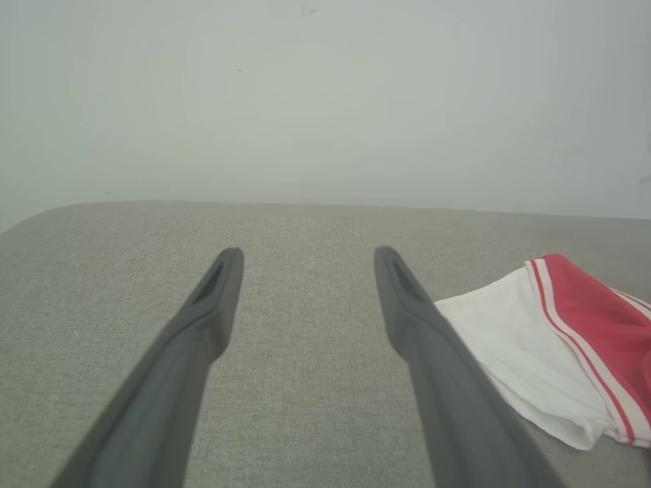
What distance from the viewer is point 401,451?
8.16 inches

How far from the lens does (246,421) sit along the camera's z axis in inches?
8.42

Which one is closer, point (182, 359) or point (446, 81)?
point (182, 359)

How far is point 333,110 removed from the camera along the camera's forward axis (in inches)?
22.69

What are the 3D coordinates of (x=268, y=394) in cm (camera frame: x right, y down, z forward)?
(-3.9, 10.2, 23.0)

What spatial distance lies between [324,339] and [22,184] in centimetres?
70.5

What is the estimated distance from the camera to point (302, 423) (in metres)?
0.22

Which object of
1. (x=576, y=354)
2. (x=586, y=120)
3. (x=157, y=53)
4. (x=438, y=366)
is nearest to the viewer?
(x=438, y=366)

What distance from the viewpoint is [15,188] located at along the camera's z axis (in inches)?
24.24

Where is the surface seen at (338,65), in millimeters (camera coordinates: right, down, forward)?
(20, -295, 538)

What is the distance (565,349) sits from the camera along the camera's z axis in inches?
10.69

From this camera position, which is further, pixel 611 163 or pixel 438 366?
pixel 611 163

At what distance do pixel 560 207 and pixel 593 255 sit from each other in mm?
369

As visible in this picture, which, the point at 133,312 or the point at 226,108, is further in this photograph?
the point at 226,108

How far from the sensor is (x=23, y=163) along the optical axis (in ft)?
1.94

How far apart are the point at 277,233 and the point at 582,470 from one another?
13.12 inches

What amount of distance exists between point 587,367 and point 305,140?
50.7cm

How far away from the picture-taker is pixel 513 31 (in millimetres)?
528

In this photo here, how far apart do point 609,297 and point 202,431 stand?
33.8 centimetres

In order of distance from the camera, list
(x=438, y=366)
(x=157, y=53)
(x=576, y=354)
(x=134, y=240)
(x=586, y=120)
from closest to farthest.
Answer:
(x=438, y=366) → (x=576, y=354) → (x=134, y=240) → (x=157, y=53) → (x=586, y=120)

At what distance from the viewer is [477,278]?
0.35 meters

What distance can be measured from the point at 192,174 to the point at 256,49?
25.3 centimetres

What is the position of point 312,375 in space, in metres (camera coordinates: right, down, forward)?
(-0.010, 0.094, 0.242)
